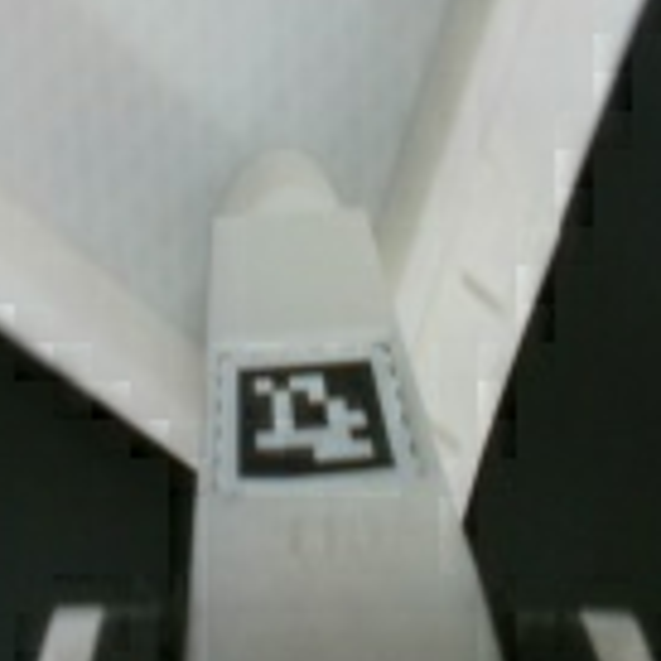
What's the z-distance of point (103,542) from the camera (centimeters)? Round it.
19 cm.
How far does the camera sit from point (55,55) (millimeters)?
167 mm.
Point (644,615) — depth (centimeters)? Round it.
22 cm.
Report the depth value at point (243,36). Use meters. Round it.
0.17 m.
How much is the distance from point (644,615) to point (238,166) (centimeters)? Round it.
13 cm.
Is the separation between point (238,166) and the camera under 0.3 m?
Yes.
